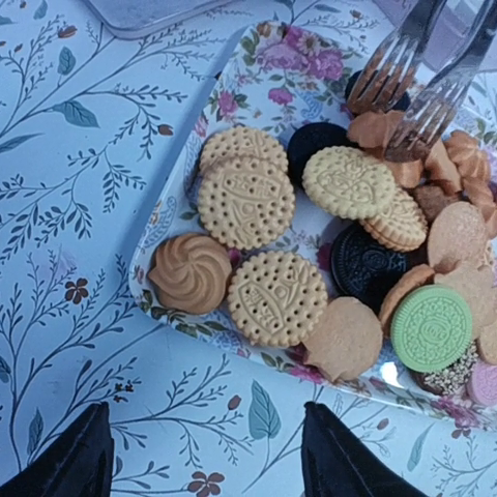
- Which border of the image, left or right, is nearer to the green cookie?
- Right
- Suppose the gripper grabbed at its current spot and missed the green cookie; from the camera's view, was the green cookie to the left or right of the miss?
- Right
